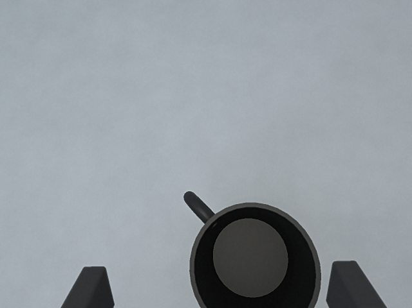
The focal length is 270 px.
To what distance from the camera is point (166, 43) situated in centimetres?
37.2

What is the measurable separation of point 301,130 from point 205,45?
17.0 centimetres

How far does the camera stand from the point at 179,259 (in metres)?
0.286

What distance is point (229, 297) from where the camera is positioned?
0.234 m

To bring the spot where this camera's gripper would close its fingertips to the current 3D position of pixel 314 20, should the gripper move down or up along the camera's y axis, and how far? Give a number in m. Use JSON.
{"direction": "up", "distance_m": 0.227}

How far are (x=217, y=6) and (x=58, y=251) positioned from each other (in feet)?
1.231

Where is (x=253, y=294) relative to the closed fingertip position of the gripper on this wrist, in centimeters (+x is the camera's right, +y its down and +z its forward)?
(4.1, 8.4, 15.4)

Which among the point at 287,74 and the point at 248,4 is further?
the point at 248,4

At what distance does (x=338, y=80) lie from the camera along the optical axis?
1.055 ft

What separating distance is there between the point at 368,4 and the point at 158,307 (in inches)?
17.31

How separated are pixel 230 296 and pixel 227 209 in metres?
0.107

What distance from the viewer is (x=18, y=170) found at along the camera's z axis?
344 millimetres

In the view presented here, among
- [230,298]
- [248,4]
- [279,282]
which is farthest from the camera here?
[248,4]

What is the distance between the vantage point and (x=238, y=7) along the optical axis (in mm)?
374

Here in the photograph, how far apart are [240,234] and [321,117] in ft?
0.535

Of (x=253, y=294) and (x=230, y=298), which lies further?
(x=253, y=294)

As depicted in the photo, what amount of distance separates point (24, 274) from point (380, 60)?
1.577ft

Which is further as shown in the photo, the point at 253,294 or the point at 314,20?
the point at 314,20

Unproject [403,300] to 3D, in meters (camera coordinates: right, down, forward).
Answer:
(0.182, 0.135, 0.249)

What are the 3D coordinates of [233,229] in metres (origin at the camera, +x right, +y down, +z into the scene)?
(0.029, 0.079, 0.284)

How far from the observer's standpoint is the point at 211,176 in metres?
0.308

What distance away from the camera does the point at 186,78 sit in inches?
13.82

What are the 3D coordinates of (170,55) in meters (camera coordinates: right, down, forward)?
(-0.048, -0.133, 0.365)

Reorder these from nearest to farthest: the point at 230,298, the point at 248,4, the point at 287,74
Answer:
1. the point at 230,298
2. the point at 287,74
3. the point at 248,4

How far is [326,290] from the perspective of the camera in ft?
0.851

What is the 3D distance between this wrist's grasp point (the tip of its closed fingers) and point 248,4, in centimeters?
37.4
